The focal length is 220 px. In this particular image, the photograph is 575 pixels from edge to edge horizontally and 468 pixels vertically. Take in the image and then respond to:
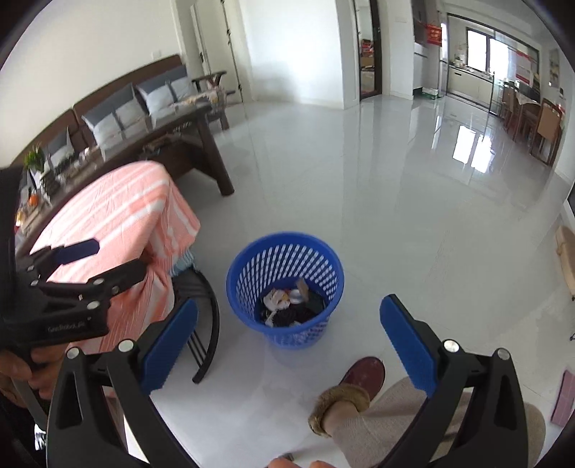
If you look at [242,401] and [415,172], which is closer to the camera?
[242,401]

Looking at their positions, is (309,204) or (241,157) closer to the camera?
(309,204)

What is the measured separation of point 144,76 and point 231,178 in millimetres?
1794

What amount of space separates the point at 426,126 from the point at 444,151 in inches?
22.00

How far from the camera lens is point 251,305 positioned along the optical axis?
55.9 centimetres

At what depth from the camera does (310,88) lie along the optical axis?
2.107 metres

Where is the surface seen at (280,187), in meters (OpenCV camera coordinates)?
(-0.033, -0.256, 1.094)

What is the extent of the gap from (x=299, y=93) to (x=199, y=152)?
6.251ft

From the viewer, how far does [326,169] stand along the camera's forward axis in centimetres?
117.6

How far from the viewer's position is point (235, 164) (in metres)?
1.341

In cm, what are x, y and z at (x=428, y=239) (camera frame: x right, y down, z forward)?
(57.5, 0.2, 76.9)

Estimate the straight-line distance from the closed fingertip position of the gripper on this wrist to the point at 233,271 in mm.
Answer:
356

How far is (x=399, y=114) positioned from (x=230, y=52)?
243.5 cm

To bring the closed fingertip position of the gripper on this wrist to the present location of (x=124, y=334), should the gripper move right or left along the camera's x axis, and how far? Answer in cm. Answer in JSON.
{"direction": "left", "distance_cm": 25.4}

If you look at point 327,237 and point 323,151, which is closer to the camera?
point 327,237

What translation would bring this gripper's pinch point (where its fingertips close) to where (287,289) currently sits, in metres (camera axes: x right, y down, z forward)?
(0.000, 0.110, 0.507)

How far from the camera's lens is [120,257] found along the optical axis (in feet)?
0.860

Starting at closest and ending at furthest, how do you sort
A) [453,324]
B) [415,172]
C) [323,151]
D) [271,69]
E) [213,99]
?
[453,324]
[415,172]
[323,151]
[213,99]
[271,69]

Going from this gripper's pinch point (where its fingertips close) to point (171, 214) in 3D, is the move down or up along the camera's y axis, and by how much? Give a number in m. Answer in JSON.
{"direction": "up", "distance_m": 0.096}

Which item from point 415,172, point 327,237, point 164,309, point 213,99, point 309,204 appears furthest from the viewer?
point 213,99

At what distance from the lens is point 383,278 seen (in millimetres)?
685

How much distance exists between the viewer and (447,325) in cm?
52.6

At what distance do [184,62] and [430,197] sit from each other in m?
2.709

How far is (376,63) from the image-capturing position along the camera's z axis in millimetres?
2283

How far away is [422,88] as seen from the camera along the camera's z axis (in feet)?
8.462

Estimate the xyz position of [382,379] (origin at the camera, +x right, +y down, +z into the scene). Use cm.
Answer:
(25.0, 36.8, 45.4)

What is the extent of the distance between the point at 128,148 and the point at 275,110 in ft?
6.352
